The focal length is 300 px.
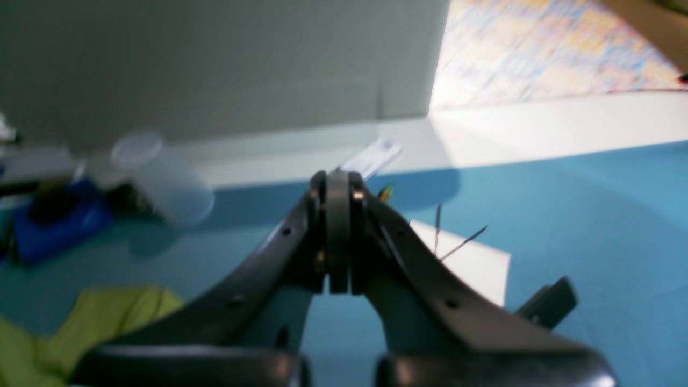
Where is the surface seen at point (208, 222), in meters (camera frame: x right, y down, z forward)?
(-0.208, 0.043, 0.450)

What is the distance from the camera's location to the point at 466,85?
1.981 feet

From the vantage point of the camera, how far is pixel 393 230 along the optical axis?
83 mm

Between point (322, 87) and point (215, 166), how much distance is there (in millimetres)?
228

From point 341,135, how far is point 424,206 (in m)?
0.206

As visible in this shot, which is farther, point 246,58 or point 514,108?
point 514,108

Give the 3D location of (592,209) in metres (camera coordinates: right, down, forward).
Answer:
(0.359, 0.023, 0.423)

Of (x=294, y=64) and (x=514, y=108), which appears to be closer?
(x=294, y=64)

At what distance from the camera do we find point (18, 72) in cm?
42.1

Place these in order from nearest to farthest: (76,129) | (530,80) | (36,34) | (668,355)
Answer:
(668,355) < (36,34) < (76,129) < (530,80)

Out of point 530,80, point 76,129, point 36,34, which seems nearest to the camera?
point 36,34

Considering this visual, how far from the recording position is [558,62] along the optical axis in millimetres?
643

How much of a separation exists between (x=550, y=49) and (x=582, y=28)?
0.150 meters

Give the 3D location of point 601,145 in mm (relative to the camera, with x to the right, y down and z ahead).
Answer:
(436, -82, 496)

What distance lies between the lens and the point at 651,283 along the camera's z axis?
1.178ft

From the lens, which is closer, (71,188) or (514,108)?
(71,188)

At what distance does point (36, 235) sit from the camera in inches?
16.25

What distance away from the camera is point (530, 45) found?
68.3 cm

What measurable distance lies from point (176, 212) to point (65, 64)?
0.270m

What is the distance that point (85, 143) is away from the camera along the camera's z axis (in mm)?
530

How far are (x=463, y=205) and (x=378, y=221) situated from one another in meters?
0.395

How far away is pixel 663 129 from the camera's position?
514mm

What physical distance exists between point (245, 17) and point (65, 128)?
1.264ft
